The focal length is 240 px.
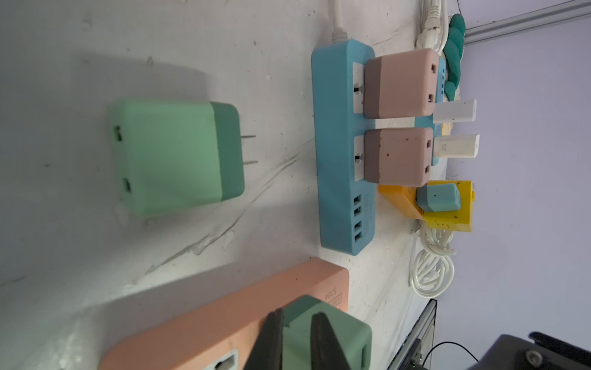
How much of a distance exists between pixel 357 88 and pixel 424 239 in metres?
0.338

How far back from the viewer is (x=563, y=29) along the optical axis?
0.557 m

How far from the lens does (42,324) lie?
8.7 centimetres

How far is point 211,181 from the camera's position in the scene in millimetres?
102

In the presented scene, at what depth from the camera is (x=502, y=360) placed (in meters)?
0.116

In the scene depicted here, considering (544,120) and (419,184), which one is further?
(544,120)

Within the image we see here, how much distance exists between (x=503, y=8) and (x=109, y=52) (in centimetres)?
82.9

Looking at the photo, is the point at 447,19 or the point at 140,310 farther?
the point at 447,19

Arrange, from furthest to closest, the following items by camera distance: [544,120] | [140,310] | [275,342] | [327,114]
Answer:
[544,120], [327,114], [140,310], [275,342]

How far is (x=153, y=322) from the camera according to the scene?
0.376 feet

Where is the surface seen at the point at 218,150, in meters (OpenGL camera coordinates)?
(-0.033, 0.014, -0.103)

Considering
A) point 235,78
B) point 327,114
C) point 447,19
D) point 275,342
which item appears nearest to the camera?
point 275,342

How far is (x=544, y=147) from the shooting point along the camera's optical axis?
0.573m

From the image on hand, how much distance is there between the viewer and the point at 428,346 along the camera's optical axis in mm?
678

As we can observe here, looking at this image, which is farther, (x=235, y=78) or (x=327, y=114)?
(x=327, y=114)

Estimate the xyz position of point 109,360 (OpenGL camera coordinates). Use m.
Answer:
(-0.077, -0.068, -0.098)

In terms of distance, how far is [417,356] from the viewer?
0.539m

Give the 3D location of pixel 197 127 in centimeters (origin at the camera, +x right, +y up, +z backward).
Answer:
(-3.9, 2.1, -9.6)

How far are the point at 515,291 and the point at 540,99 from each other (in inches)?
18.15

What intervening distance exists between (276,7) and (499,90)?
75.1 cm

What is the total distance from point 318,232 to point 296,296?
0.073m

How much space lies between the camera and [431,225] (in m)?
0.374

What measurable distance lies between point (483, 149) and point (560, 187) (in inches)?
7.05
